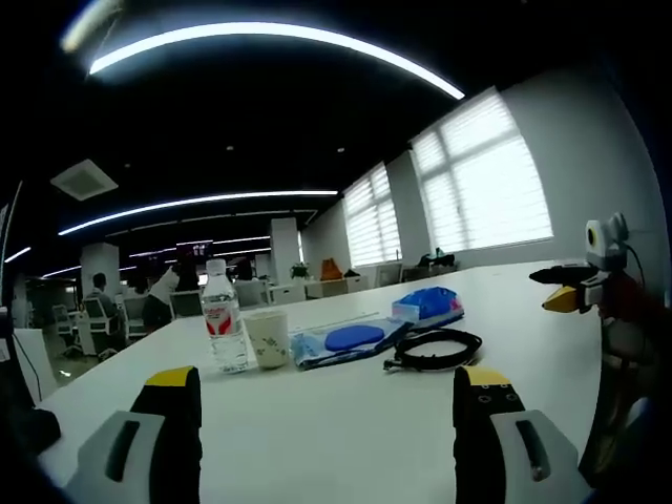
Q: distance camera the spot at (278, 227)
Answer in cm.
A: About 589.6 cm.
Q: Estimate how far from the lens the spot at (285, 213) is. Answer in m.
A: Close to 6.012 m.
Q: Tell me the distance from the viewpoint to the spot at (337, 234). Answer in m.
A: It's about 5.889 m away.
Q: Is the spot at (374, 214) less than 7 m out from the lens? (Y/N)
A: Y
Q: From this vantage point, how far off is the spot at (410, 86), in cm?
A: The spot at (410, 86) sits about 199.0 cm away.
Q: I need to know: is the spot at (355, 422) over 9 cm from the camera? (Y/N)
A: Y
